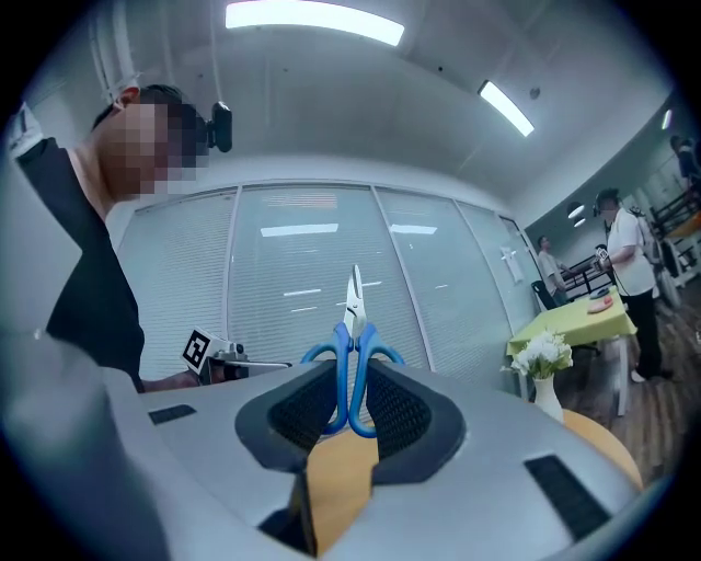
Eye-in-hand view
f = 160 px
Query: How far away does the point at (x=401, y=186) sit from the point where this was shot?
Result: 149.4cm
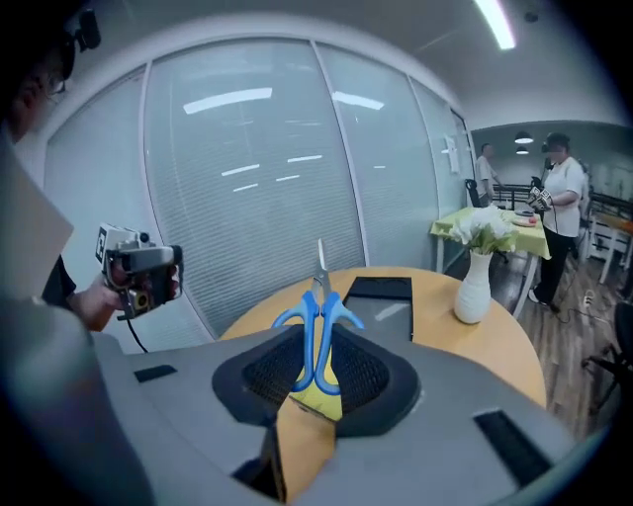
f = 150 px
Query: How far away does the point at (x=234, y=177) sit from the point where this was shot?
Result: 62.1cm
